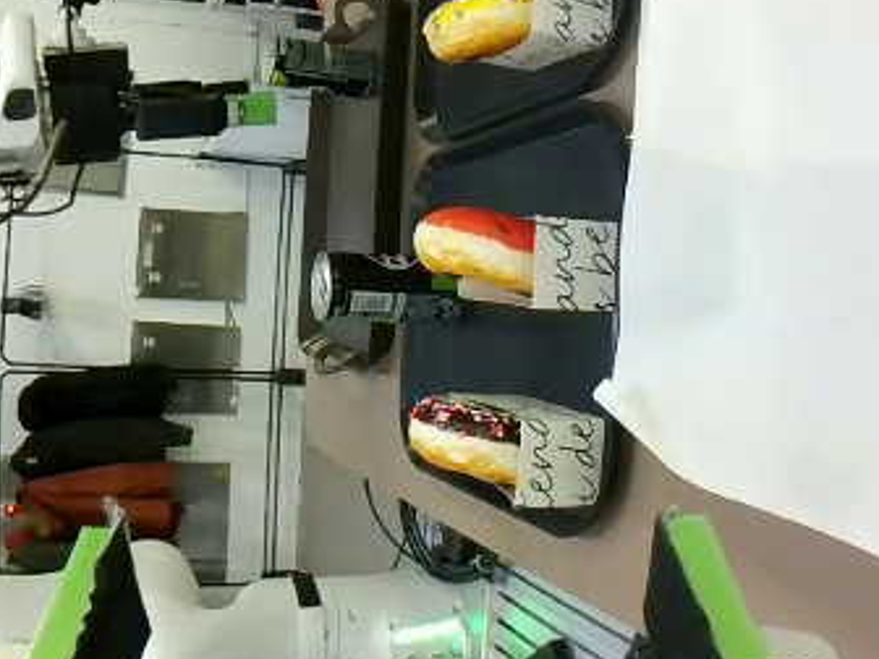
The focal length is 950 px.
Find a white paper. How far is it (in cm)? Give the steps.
Pixel: (574, 252)
Opposite edges: (573, 312), (576, 221)
Apparent size = √((576 − 573)² + (312 − 221)²) = 91 px
Physical size ≈ 4.8 cm
Distance = focal length × physical size / apparent size = 950 × 4.8 / 91 = 50.1 cm
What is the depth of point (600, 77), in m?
0.53
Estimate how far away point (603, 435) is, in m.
0.49
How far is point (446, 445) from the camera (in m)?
0.54
